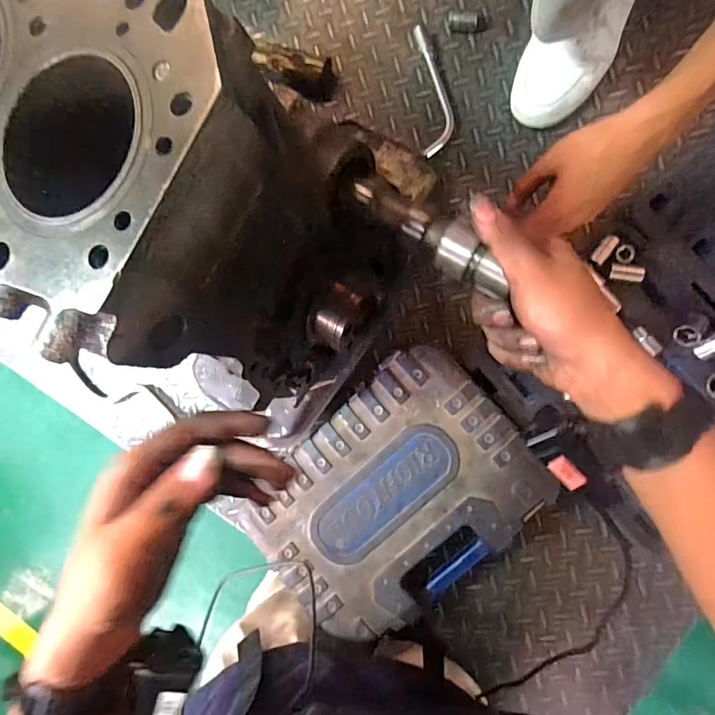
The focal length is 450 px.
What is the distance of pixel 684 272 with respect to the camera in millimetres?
558

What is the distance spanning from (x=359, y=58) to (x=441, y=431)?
54.5 centimetres

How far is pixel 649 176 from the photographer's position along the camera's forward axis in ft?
1.914

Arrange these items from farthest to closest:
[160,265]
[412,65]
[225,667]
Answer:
[412,65]
[225,667]
[160,265]

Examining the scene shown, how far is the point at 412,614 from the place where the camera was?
0.581 meters

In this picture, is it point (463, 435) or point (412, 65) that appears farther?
point (412, 65)

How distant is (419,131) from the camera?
643mm

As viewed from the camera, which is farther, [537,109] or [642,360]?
[537,109]

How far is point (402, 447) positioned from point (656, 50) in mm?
605

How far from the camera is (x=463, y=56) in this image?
62.4 cm

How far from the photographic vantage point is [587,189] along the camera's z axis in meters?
0.405

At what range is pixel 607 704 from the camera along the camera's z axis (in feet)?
1.959

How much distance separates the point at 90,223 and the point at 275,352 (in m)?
0.201

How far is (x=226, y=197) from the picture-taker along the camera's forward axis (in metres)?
0.250

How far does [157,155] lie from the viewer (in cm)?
21.1

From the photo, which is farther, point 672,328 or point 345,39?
point 345,39

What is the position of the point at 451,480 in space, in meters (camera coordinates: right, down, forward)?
(0.120, 0.158, 0.575)

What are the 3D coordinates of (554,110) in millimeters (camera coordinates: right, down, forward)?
(256, -320, 582)

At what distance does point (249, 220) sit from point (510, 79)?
0.526m

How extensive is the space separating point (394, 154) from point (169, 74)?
405 mm

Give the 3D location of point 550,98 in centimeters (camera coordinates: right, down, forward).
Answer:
(24.8, -33.3, 57.7)

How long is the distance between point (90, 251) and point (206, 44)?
4.36 inches

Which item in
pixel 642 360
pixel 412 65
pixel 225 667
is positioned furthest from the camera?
pixel 412 65
